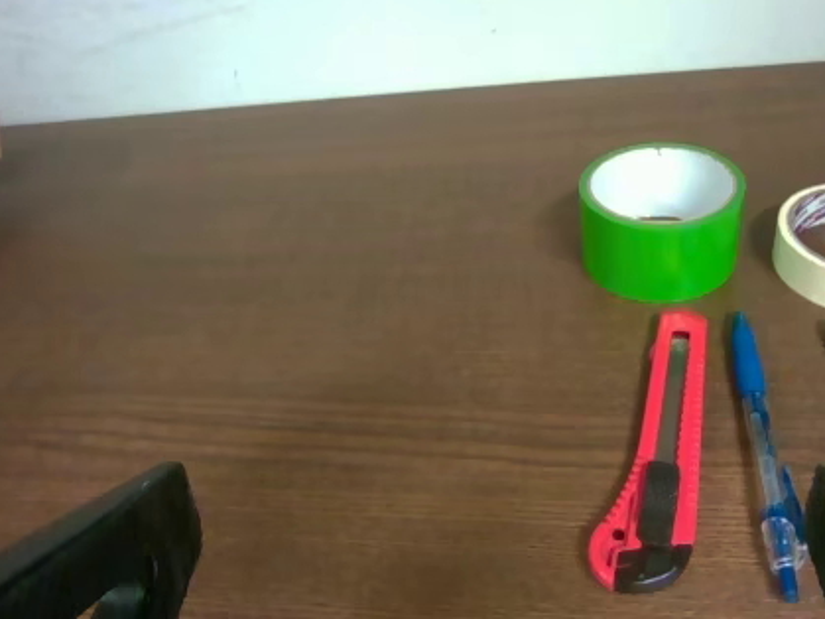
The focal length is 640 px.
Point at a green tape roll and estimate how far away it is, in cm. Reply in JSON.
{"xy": [662, 188], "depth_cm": 39.7}
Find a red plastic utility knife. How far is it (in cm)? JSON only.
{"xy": [644, 533], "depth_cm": 24.0}
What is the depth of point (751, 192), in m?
0.422
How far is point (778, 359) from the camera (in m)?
0.309
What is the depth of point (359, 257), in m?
0.419
